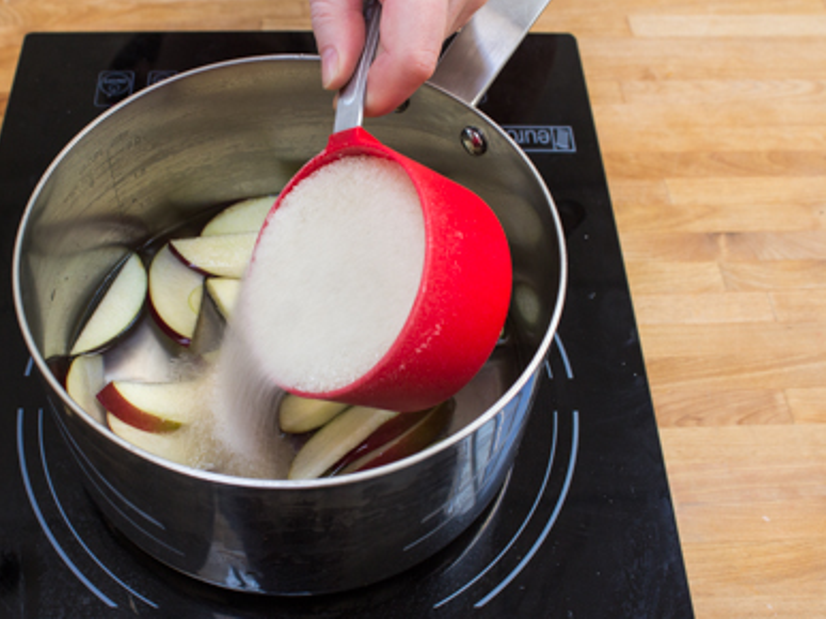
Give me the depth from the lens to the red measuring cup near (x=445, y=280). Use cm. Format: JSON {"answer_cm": 38.6}
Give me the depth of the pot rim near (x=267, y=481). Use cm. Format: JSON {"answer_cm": 33.4}
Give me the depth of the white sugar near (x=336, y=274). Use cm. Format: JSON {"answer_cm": 42.7}
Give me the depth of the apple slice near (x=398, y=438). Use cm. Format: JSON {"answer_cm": 44.3}
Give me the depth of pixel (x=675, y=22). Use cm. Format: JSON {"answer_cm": 57.8}
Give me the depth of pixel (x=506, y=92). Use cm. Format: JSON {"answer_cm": 55.1}
